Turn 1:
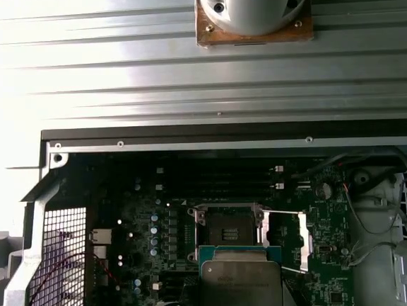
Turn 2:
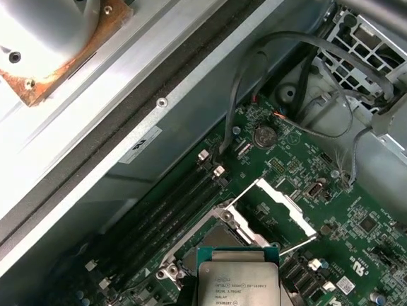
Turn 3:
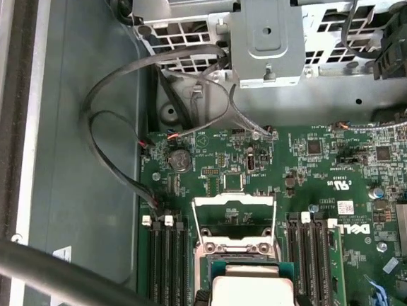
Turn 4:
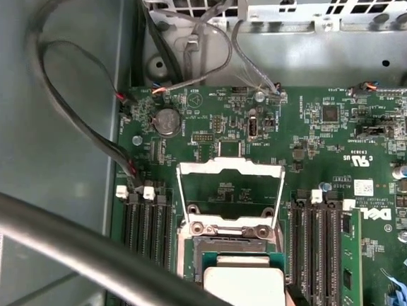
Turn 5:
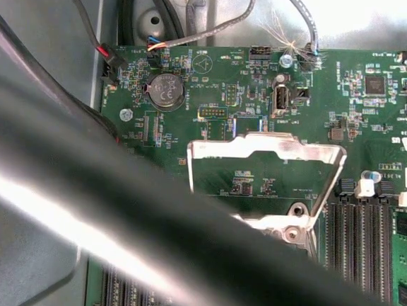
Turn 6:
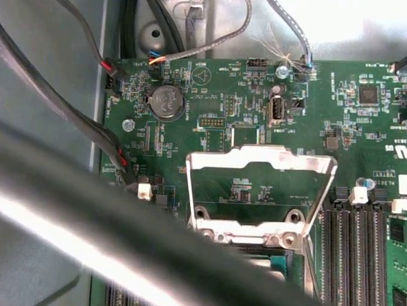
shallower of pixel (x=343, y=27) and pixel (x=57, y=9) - Pixel (x=57, y=9)
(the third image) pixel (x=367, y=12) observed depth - 19.9 cm
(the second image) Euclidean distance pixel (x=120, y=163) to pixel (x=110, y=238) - 13.7 cm
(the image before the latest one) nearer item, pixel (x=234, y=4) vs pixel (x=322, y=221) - Pixel (x=322, y=221)
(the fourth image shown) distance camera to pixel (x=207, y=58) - 24.2 cm
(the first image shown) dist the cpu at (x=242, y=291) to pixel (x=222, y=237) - 19.6 cm
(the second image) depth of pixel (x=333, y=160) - 26.0 cm
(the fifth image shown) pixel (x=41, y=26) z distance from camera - 11.9 cm
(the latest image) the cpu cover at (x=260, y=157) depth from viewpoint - 11.2 cm
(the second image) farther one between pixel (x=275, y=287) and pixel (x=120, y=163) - Pixel (x=120, y=163)
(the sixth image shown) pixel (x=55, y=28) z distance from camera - 13.0 cm
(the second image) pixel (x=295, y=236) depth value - 25.5 cm
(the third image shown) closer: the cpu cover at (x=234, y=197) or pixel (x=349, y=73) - The cpu cover at (x=234, y=197)
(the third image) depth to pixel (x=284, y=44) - 18.5 cm
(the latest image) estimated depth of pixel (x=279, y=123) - 16.9 cm
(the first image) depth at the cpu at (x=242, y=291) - 14.2 cm
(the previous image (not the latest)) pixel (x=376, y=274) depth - 14.6 cm
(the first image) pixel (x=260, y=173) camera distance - 34.2 cm
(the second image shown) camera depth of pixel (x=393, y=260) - 24.4 cm
